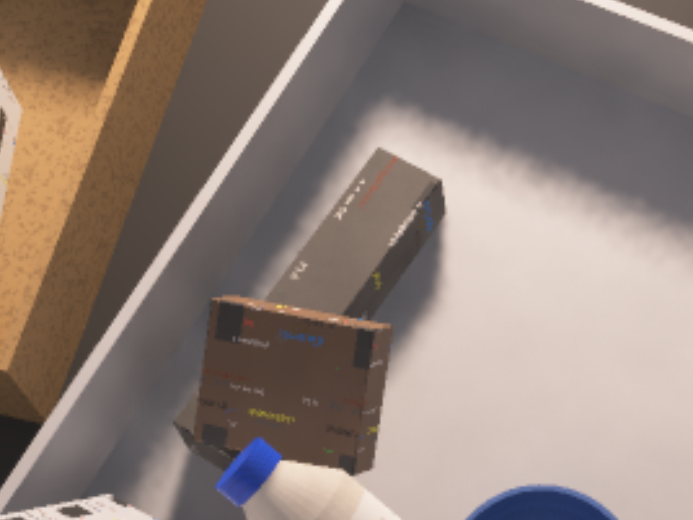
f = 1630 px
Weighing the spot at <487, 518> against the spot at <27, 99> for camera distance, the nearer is the spot at <487, 518>.
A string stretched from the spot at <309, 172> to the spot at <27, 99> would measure 7.3 inches.
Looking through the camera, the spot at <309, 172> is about 37.5 inches away.
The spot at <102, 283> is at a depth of 37.0 inches.
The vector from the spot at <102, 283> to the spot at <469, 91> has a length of 9.5 inches.
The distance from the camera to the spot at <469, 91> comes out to 38.0 inches.
